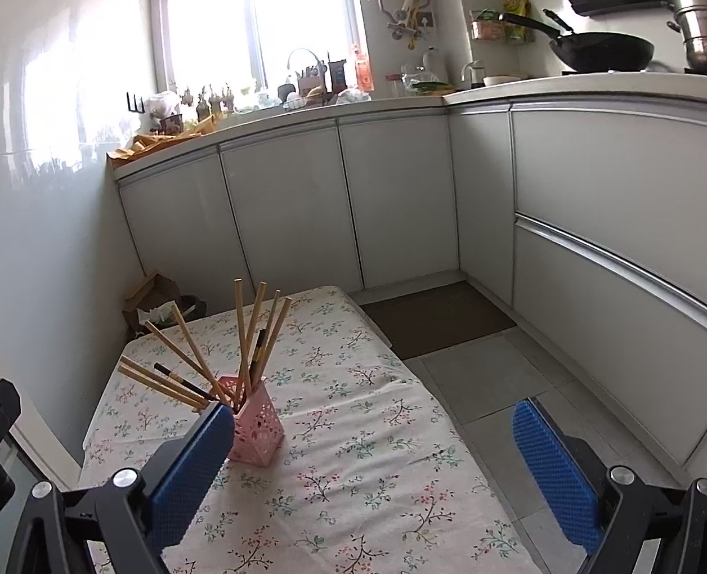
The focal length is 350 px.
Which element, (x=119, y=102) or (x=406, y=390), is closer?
(x=406, y=390)

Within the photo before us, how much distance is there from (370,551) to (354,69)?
1.834 m

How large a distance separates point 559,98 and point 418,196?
0.679 meters

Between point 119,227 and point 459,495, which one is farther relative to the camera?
point 119,227

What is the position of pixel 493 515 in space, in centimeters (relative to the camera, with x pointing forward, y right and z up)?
(28.0, 14.3, -23.5)

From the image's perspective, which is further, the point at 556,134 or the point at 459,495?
the point at 556,134

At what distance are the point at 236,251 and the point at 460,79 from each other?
1.253 m

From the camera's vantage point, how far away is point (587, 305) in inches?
26.54

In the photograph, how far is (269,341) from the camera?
1.338ft

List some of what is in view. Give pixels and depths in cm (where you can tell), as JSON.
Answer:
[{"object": "chopsticks", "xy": [246, 330]}, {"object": "table", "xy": [380, 526], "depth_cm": 30.0}]

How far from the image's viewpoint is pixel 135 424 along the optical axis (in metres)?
0.497

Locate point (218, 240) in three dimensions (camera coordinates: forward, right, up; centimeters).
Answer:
(113.6, -47.0, 16.5)

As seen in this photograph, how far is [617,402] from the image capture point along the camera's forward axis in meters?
0.596

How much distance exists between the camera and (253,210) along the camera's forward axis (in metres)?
1.125

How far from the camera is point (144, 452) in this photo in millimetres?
435

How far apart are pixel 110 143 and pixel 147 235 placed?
383 mm

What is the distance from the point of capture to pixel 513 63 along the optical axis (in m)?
1.244

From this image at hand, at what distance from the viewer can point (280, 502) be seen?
345 mm
